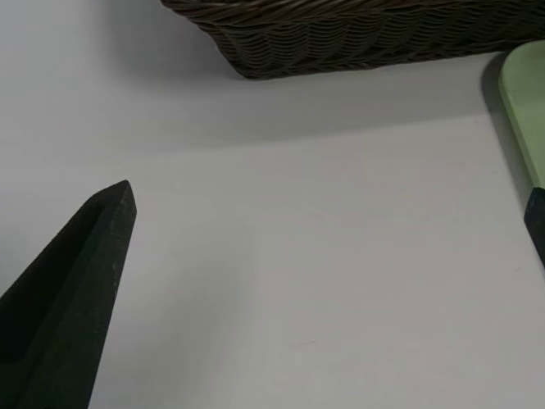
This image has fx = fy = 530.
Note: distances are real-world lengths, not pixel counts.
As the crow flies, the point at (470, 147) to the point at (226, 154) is 15.4 cm.
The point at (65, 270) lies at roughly 9.2 cm from the camera.
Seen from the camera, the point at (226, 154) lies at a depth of 33.5 cm.
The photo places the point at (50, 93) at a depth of 36.1 cm.
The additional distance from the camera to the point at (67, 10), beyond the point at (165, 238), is 8.1 cm.
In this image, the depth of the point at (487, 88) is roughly 35.3 cm.
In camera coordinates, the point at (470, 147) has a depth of 33.2 cm.
